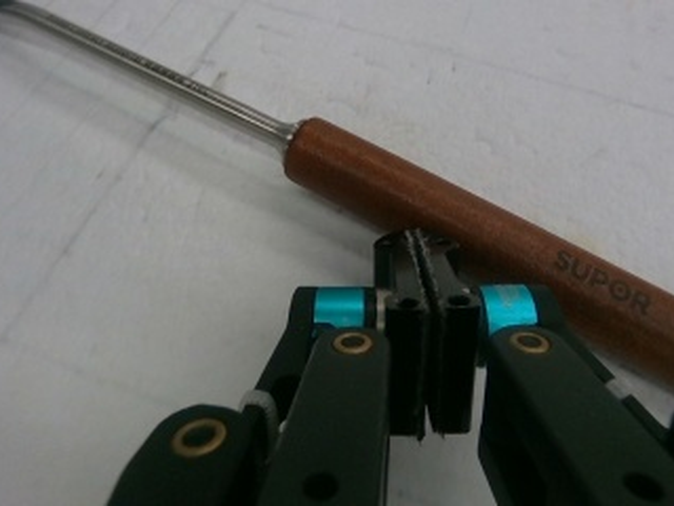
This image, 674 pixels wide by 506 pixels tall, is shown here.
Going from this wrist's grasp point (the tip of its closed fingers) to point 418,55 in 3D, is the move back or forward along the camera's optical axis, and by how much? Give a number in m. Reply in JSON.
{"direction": "forward", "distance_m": 0.036}

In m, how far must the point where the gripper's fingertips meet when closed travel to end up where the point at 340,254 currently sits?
0.017

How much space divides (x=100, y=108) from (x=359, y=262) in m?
0.091

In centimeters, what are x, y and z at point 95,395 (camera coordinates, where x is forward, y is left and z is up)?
(10.3, 5.3, -3.1)

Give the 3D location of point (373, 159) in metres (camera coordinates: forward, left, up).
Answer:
(0.111, -0.009, 0.023)

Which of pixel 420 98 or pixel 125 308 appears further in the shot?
pixel 420 98

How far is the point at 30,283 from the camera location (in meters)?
0.115

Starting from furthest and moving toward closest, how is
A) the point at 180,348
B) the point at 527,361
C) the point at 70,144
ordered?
the point at 70,144, the point at 180,348, the point at 527,361

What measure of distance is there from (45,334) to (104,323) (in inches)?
0.52

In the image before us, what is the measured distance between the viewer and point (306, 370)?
0.198 ft

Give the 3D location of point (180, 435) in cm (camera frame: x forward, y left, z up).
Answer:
(5.4, 1.8, -2.1)

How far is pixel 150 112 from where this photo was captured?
0.452 feet

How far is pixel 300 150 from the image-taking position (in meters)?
0.113

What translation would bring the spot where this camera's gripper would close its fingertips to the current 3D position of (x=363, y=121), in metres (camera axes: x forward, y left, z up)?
(0.025, 0.008, 0.046)

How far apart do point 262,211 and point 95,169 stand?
0.158 feet

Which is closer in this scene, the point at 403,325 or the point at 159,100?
the point at 403,325

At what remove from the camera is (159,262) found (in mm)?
117

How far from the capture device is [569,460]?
4.5 cm

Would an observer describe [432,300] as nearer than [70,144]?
Yes

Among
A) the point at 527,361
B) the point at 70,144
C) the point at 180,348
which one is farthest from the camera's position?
the point at 70,144

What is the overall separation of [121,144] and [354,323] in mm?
96

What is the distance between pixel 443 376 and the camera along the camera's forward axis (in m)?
0.073

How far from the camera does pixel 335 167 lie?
0.111 metres

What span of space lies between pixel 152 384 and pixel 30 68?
109mm

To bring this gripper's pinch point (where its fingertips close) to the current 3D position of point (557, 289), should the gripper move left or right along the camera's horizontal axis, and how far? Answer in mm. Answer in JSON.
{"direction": "right", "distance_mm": 33}

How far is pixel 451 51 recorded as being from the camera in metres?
0.149

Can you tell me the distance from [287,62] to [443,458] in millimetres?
122
